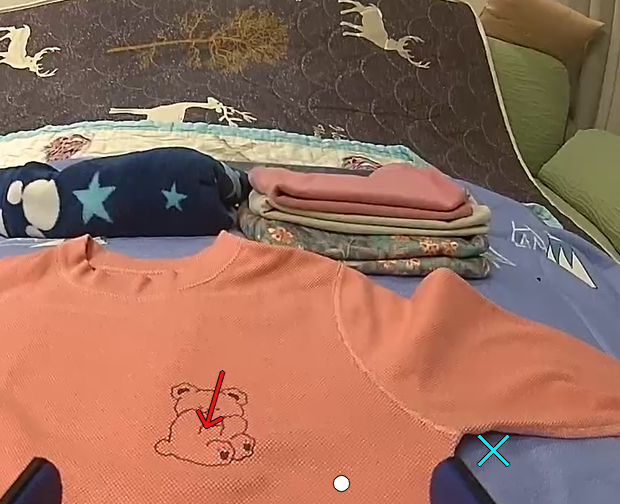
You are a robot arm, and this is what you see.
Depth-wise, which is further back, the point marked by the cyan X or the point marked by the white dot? That's the point marked by the cyan X.
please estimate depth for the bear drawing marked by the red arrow Somewhere near 0.213 m.
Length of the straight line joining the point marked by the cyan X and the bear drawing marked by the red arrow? Roughly 0.161 m.
